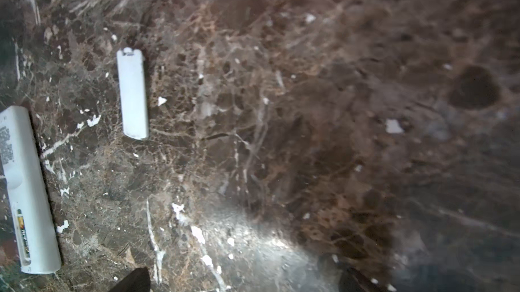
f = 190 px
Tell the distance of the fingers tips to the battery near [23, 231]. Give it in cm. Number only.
29.0
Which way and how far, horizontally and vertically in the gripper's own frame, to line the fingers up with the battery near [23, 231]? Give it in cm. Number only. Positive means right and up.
-25.7, -7.5
